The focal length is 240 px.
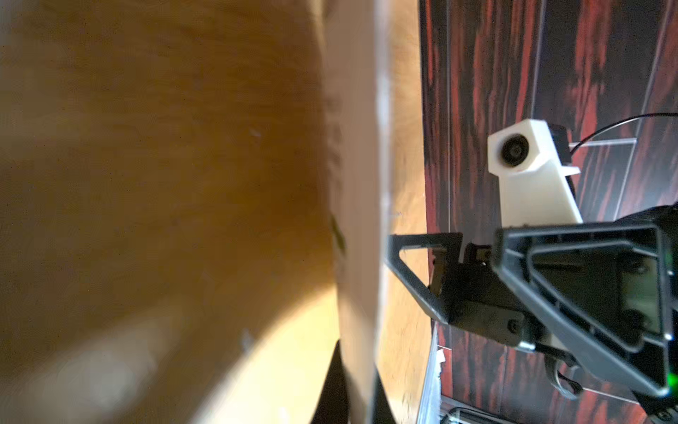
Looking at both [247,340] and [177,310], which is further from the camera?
[247,340]

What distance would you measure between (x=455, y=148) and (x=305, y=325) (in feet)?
1.268

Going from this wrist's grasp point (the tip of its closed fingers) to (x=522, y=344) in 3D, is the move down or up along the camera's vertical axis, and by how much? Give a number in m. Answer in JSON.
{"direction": "down", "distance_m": 0.020}

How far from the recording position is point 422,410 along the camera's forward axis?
1.433ft

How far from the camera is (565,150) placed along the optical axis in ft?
0.511

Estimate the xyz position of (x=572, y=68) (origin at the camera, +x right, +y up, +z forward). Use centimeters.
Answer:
(29.5, 17.9, 30.9)

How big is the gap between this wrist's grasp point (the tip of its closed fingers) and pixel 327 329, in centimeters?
4.7

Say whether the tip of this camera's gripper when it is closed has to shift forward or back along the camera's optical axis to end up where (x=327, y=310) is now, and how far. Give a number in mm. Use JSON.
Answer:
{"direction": "forward", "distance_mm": 42}

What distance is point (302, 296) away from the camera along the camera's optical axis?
0.116m

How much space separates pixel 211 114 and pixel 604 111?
18.08 inches

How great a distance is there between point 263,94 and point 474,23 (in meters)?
0.384

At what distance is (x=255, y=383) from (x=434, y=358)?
1.862 ft

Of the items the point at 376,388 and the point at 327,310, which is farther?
the point at 327,310

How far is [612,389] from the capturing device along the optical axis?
45.4 cm

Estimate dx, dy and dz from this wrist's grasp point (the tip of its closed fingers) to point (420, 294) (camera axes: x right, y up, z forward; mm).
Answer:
(51, -2, 69)

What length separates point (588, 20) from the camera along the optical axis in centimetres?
28.8

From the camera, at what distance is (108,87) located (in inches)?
2.04

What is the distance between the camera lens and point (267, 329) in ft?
0.318

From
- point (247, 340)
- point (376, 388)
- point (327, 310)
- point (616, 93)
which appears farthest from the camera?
point (616, 93)

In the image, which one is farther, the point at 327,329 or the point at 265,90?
the point at 327,329

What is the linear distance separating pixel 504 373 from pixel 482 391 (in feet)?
0.302

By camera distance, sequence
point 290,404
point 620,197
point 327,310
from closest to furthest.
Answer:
point 290,404
point 327,310
point 620,197

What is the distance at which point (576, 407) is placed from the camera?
50.3 cm

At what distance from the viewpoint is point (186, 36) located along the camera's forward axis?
0.214 feet

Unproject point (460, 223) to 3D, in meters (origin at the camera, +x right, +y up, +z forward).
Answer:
(0.217, -0.017, 0.452)

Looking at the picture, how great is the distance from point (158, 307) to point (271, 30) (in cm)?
9.6

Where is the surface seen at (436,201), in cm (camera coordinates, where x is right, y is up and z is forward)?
(17.3, 2.2, 45.5)
